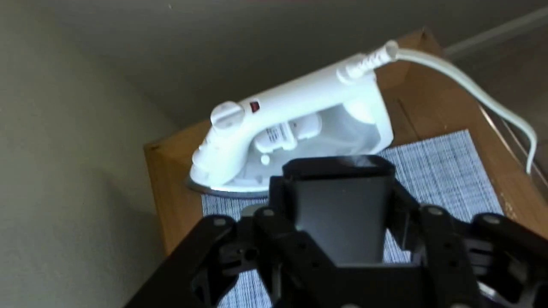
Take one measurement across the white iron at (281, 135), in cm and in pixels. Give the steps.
Actual span ≈ 21.7 cm
Endpoints: (191, 168), (382, 99)
Apparent span = √((382 − 191)² + (168 − 99)²) = 203 px
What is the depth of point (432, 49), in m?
0.41
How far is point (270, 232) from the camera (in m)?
0.11
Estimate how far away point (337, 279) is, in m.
0.08
